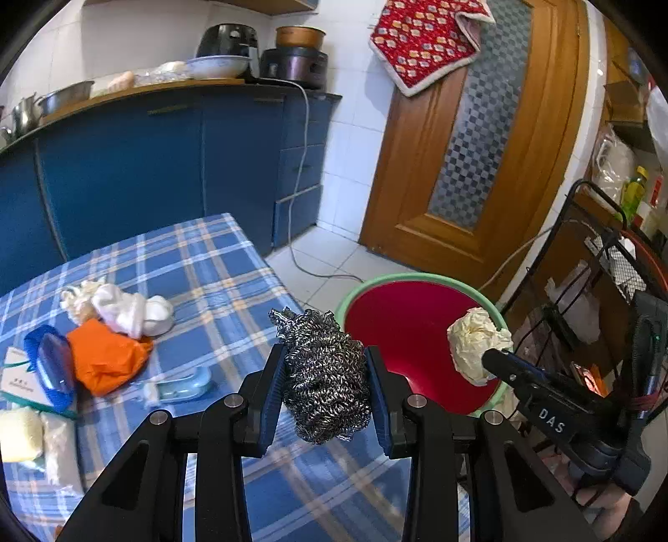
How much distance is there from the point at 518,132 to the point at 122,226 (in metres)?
1.448

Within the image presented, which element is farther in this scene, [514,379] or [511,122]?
[511,122]

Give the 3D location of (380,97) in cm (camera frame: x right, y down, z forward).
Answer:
(24.6, -88.7, 96.2)

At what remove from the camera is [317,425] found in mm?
87

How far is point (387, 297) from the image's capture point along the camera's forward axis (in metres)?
0.397

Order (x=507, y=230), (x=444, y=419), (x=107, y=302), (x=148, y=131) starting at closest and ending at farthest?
1. (x=444, y=419)
2. (x=107, y=302)
3. (x=148, y=131)
4. (x=507, y=230)

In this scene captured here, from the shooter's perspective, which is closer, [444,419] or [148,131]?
[444,419]

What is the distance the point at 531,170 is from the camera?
0.788 metres

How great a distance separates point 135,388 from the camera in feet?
0.546

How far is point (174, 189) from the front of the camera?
59.7 cm

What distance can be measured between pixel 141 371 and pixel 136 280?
0.137 metres

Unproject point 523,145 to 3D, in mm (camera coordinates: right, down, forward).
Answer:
(844, -603, 747)

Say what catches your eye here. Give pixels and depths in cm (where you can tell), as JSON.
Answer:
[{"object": "blue checked tablecloth", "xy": [201, 267], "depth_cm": 29.8}, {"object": "blue packet", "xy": [49, 367]}, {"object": "steel wool scourer", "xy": [325, 370], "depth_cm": 9.4}, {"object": "yellow sponge", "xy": [19, 434]}, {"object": "black wire rack", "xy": [593, 267]}, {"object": "orange rag", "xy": [104, 354]}]

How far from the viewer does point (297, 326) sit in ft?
0.379

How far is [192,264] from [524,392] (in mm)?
363

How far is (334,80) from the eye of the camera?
992 mm

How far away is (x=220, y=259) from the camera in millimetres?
315

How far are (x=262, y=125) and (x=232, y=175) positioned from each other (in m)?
0.217
